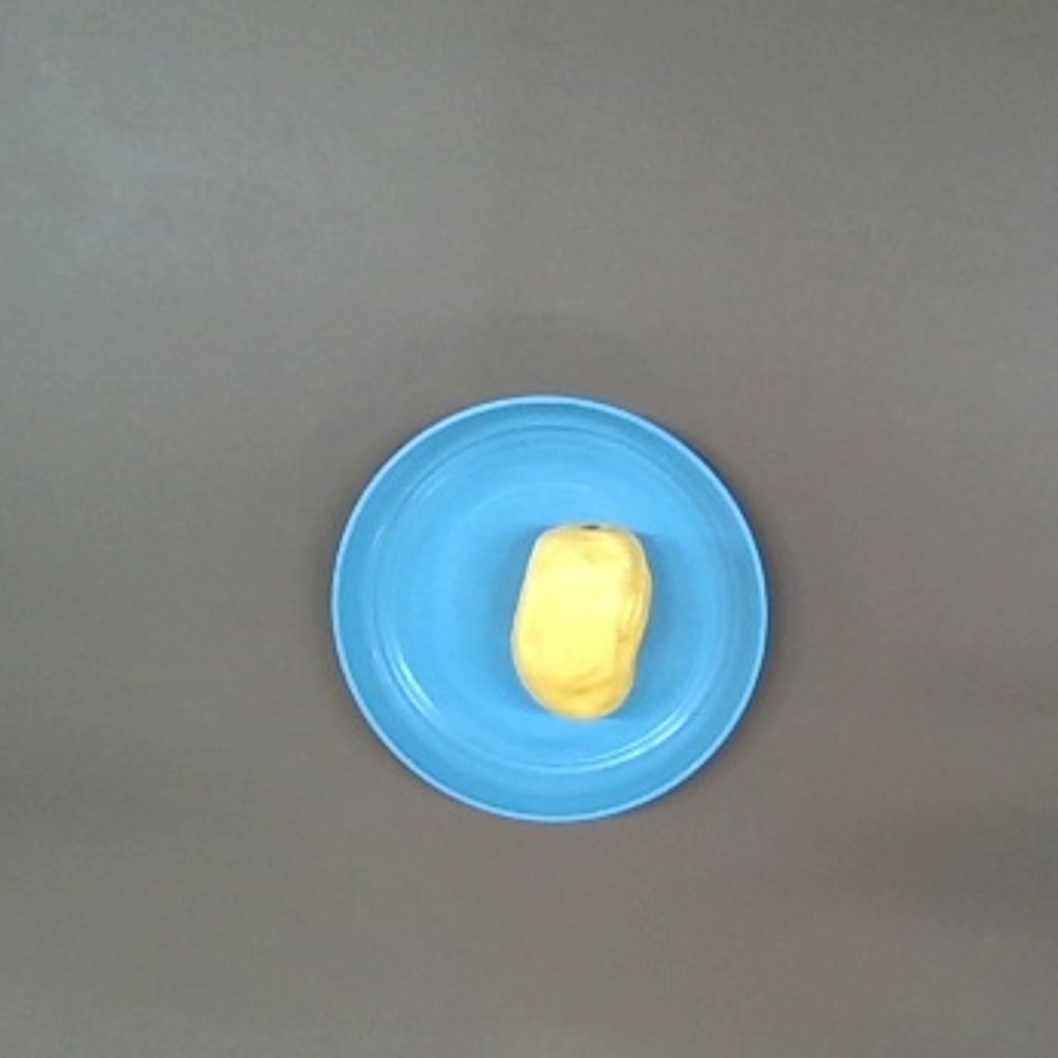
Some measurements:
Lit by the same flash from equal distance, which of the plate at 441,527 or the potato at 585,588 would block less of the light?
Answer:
the potato
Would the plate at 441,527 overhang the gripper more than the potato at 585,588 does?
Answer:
yes
